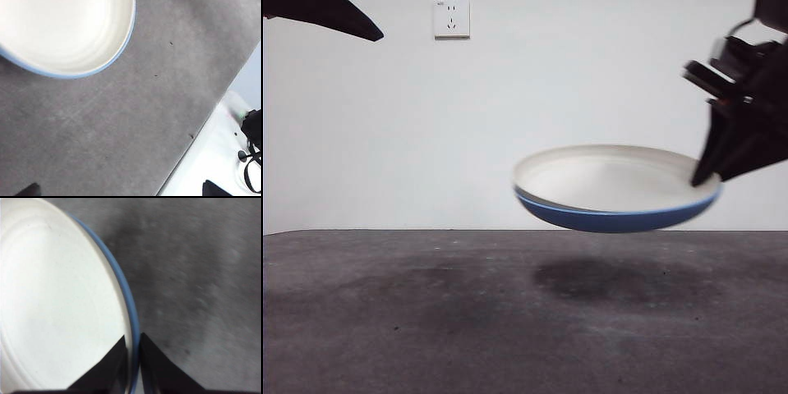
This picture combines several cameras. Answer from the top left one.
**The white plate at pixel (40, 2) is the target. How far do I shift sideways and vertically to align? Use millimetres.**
left by 93 and up by 64

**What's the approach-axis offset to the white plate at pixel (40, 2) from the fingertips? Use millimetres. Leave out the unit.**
275

